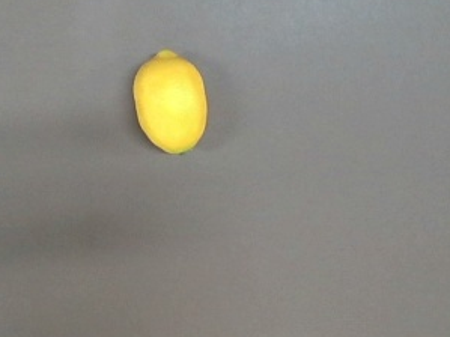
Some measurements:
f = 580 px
In reality, the lemon is 6.4 cm wide.
In this image, the depth of the lemon is roughly 49.2 cm.
